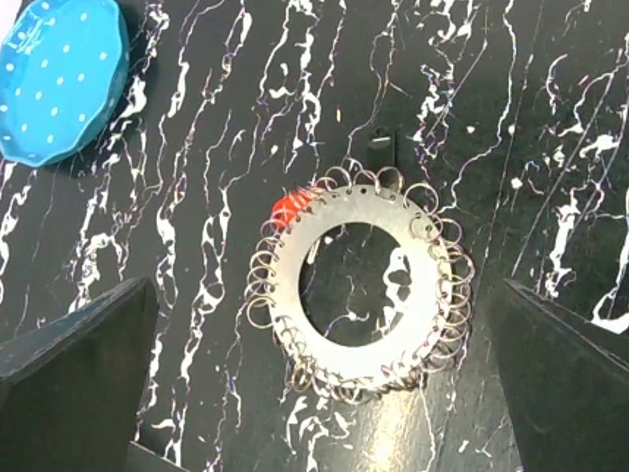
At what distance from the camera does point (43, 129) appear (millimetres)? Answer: About 585 mm from the camera.
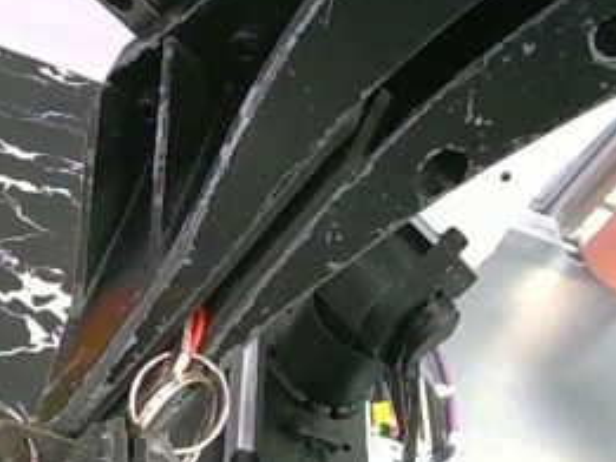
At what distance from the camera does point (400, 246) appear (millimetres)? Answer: About 479 mm from the camera.
